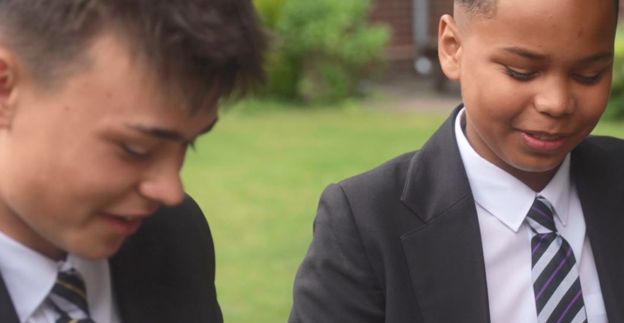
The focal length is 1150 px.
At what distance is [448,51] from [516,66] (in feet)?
0.90

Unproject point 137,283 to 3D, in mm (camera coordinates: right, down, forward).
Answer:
(-309, 217, 2039)

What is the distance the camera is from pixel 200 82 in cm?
175

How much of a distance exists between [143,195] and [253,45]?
29 centimetres

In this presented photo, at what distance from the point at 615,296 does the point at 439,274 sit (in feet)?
1.35

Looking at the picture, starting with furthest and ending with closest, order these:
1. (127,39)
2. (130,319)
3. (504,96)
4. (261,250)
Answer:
(261,250) > (504,96) > (130,319) > (127,39)

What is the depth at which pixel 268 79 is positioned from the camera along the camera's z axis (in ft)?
6.27

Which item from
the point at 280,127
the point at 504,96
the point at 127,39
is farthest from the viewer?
the point at 280,127

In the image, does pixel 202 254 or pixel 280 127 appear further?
pixel 280 127

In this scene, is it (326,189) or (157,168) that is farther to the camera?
(326,189)

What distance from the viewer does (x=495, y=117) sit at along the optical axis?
2.45 meters

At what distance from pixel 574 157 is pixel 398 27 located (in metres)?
15.4

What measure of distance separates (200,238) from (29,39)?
61 cm

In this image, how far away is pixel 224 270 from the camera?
25.7 ft

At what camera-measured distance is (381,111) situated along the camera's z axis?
14492mm

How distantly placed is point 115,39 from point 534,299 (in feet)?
3.99

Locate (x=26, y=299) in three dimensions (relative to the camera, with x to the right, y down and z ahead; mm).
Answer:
(-459, 223, 1856)

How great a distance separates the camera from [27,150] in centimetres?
171

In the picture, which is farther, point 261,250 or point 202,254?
point 261,250

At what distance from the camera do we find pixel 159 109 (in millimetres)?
1715

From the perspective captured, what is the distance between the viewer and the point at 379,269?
247cm

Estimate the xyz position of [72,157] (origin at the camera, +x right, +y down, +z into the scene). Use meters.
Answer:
(-0.35, -0.01, 1.70)

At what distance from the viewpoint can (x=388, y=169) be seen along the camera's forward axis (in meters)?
2.59
